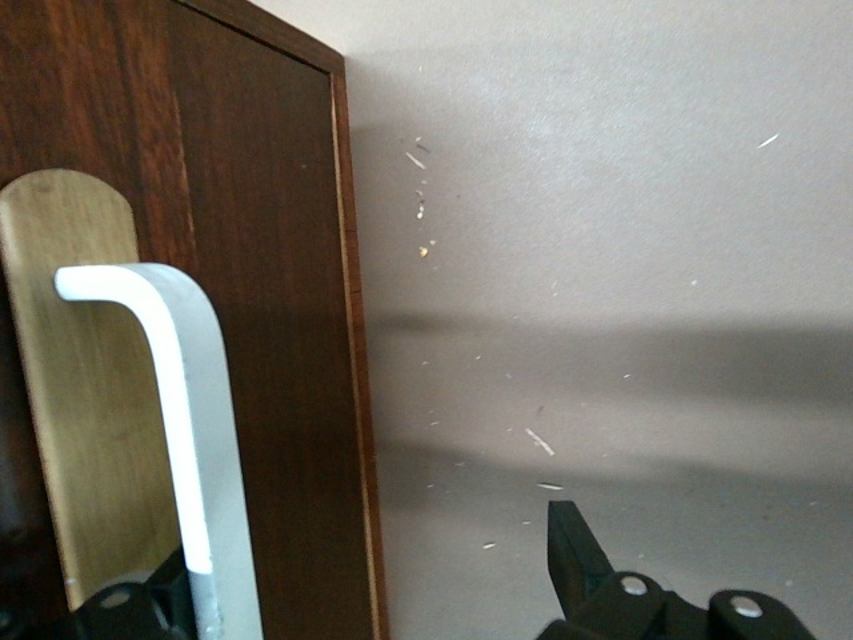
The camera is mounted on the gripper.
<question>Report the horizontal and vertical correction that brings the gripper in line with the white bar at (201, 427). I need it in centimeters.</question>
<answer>left 4.1 and up 4.4</answer>
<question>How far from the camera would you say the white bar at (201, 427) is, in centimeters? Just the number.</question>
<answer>11.5</answer>
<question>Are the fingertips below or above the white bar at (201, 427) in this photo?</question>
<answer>below</answer>
